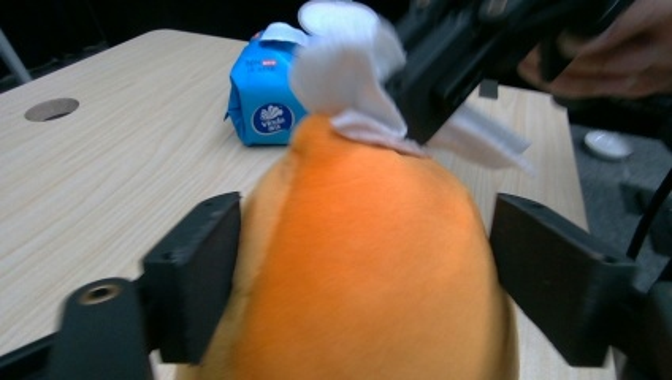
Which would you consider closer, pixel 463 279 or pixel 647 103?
pixel 463 279

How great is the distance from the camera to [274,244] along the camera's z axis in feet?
0.260

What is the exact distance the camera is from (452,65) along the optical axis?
0.097 metres

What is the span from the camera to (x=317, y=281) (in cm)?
7.3

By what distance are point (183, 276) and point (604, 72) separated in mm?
177

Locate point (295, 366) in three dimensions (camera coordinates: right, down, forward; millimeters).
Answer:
(-8, 33, 64)

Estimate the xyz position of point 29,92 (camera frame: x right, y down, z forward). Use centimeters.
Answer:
(-35.3, -11.3, 39.3)

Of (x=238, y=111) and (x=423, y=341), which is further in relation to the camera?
(x=238, y=111)

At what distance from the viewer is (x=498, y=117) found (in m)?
0.365

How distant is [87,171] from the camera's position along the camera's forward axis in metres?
0.292

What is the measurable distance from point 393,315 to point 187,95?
1.283 ft

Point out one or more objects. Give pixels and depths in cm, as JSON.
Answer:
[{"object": "orange", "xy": [365, 260], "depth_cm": 8.2}, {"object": "wipe", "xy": [349, 68], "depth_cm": 8.6}]

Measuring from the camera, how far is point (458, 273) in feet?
0.253

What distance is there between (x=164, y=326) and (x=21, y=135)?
0.391 metres

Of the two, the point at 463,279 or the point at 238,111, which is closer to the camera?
the point at 463,279

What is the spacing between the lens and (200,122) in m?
0.349

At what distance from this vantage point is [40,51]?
1.595m

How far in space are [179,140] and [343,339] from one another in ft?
1.019
